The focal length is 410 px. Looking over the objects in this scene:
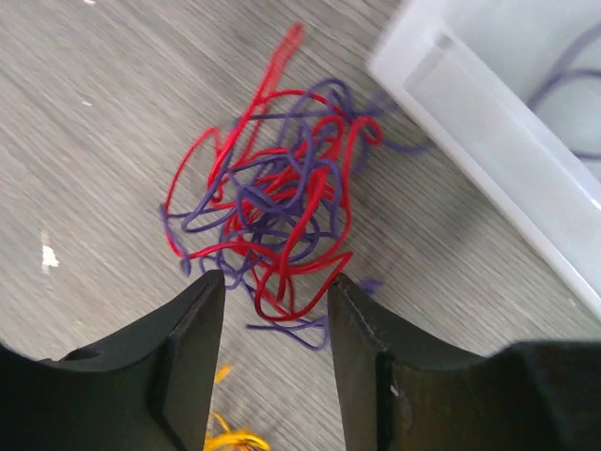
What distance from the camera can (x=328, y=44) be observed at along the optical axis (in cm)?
16.3

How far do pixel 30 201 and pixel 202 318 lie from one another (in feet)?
0.519

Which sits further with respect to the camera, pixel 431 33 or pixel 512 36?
pixel 512 36

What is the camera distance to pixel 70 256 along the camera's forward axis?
0.204 m

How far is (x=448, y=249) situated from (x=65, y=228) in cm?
18.4

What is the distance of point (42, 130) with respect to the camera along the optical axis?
19.7cm

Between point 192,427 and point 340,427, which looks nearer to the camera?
point 192,427

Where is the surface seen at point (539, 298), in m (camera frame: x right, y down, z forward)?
(0.092, 0.028, 0.160)

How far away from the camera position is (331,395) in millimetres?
184

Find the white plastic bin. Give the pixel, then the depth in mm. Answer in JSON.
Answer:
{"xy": [527, 187], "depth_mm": 121}

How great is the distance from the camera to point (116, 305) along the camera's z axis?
20.2 cm

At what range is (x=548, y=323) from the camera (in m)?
0.160

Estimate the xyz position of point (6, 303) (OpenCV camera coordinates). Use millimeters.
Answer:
(-166, 44, 218)

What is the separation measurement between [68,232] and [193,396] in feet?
0.486

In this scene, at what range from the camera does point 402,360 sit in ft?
0.220

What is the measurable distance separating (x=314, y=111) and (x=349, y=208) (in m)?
0.042

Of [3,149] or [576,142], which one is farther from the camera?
[3,149]

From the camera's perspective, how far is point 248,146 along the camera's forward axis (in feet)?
0.570
